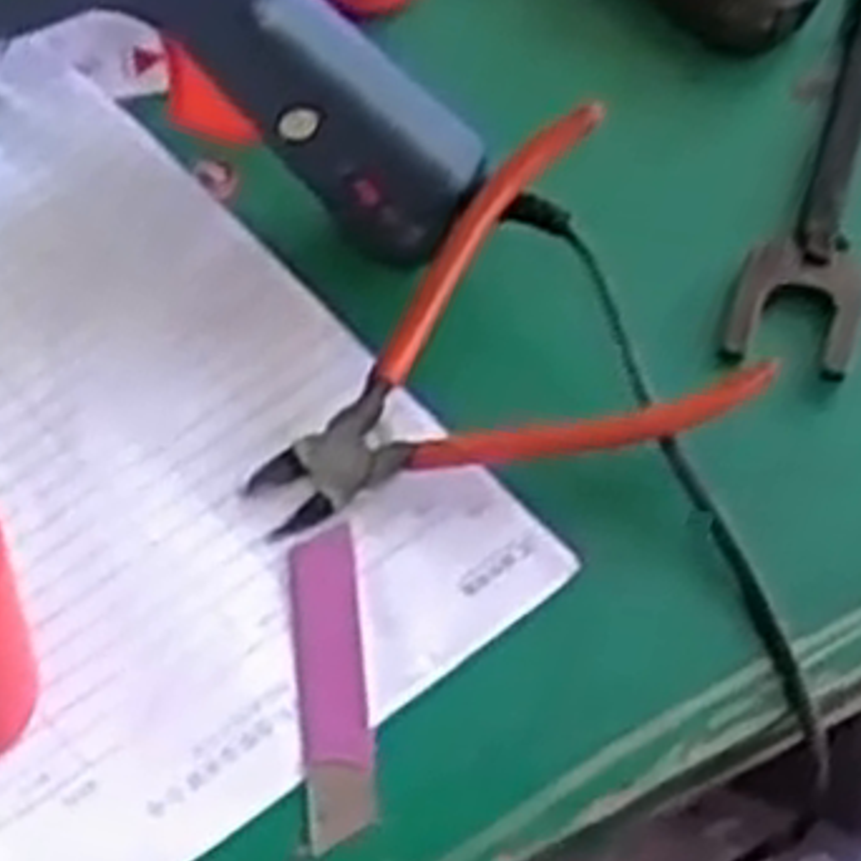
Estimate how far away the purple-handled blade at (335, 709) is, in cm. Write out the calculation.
Edge pixels: (319, 529), (345, 841)
Physical span ≈ 8.5 cm
Span in the image = √((345 - 319)² + (841 - 529)²) = 313 px
Focal length ≈ 1910 px
Distance = focal length · physical span / span in the image = 1910 · 8.5 / 313 = 51.9 cm
